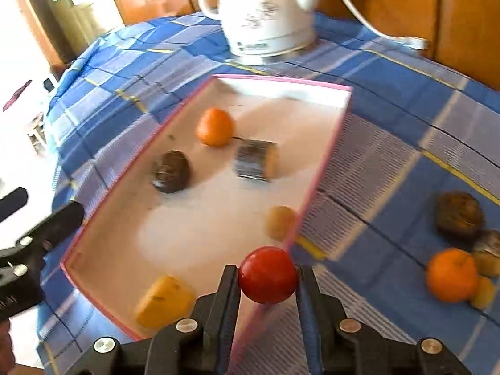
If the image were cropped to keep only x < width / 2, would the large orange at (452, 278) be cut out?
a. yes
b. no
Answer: a. yes
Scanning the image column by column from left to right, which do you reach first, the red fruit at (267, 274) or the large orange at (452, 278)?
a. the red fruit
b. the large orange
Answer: a. the red fruit
